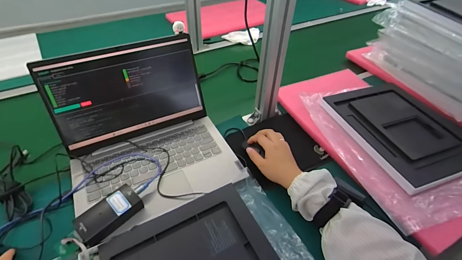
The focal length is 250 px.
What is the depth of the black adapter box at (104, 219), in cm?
43.7
